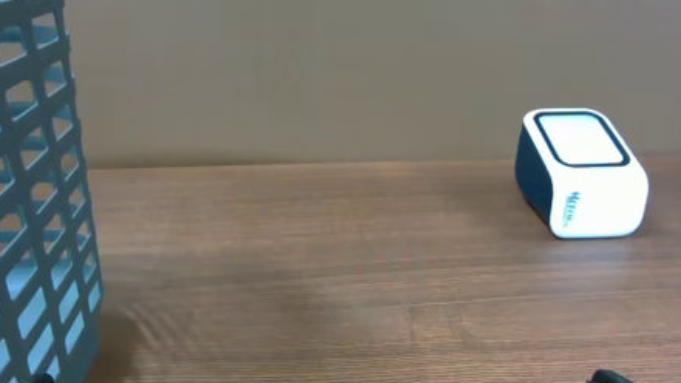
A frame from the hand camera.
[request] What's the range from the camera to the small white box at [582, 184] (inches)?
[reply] 17.3in
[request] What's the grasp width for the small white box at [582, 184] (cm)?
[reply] 11.7cm
